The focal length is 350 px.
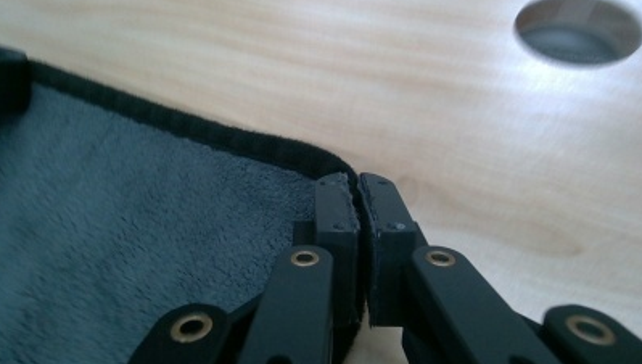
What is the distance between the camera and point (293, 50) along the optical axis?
180mm

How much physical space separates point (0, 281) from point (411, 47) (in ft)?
0.623

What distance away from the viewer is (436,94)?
15.0 cm

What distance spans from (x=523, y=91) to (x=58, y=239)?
7.58 inches

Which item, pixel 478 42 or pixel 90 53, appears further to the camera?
pixel 90 53

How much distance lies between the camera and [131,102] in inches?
6.80

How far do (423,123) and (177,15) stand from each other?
6.60 inches

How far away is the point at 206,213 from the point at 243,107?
0.061 metres

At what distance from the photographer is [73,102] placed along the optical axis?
180 mm

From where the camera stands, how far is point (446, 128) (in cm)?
14.1

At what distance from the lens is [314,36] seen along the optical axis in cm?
18.3

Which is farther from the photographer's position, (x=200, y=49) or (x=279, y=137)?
(x=200, y=49)

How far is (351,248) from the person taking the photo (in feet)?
0.251

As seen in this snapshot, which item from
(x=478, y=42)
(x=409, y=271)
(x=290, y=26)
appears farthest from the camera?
(x=290, y=26)

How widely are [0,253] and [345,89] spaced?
0.153 meters

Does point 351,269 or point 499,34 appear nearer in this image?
point 351,269

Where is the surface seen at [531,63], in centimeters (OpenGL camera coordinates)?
(9.2, 5.1, -15.0)

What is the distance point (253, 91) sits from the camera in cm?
17.0

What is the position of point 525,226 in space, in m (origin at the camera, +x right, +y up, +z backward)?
(0.069, -0.015, -0.117)

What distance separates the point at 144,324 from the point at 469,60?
16.2 cm

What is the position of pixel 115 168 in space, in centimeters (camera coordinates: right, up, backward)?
(-9.1, 0.6, -15.4)

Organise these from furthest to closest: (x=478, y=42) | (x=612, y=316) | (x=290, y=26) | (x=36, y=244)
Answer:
(x=290, y=26) > (x=478, y=42) > (x=36, y=244) > (x=612, y=316)

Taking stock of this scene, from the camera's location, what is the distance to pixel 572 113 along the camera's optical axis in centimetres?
13.5
